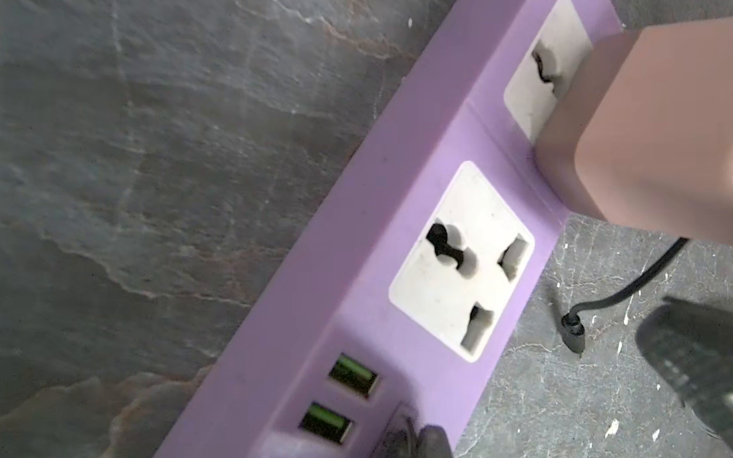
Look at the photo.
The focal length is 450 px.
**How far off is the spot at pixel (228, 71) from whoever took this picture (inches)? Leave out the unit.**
3.8

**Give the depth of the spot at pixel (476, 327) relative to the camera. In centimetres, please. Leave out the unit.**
10.6

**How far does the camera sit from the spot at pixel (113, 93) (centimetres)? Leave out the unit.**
8.8

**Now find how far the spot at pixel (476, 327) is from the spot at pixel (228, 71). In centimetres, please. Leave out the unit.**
7.7

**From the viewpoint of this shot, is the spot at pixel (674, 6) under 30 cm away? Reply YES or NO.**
YES

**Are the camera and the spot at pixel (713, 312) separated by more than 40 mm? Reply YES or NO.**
YES

